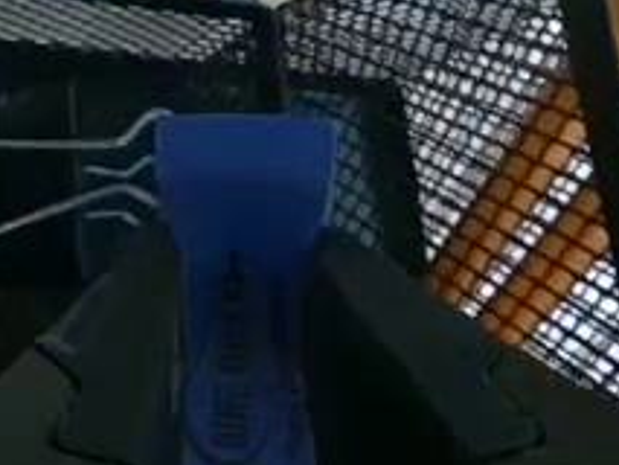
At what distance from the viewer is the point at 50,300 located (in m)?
0.15

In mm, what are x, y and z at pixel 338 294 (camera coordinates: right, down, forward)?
(2, 6, 91)

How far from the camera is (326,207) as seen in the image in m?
0.10

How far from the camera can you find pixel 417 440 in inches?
2.98

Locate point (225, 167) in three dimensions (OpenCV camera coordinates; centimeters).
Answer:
(-0.9, -0.7, 9.8)

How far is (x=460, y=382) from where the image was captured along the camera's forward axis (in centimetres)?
7.4

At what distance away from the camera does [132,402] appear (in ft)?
0.22

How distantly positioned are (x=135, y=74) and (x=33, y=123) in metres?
0.02

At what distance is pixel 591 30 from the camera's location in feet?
0.35

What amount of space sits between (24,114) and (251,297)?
2.56 inches

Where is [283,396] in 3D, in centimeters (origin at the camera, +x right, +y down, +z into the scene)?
(-0.3, 1.7, 10.4)

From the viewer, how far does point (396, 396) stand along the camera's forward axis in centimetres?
7.9

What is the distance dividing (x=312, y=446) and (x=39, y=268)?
0.06 metres

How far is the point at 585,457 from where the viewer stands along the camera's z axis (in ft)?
0.21

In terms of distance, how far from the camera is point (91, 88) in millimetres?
154
